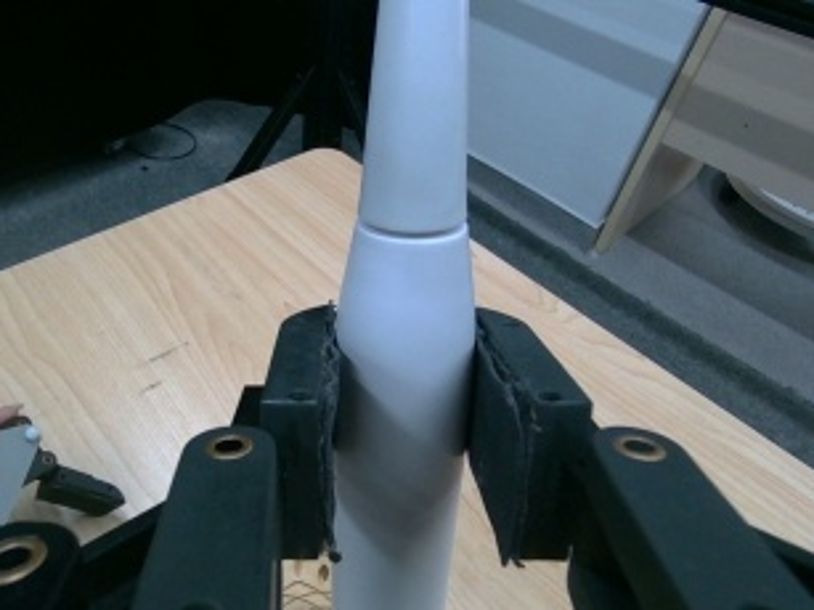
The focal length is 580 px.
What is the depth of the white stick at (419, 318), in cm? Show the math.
Actual span ≈ 2.2 cm
Edge pixels: (338, 317), (473, 319)
Span in the image = √((473 - 338)² + (319 - 317)²) = 135 px
Depth = focal length · actual span / span in the image = 580 · 2.2 / 135 = 9.5 cm
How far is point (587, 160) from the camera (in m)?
1.376
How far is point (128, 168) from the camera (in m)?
1.609
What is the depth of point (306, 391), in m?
0.077
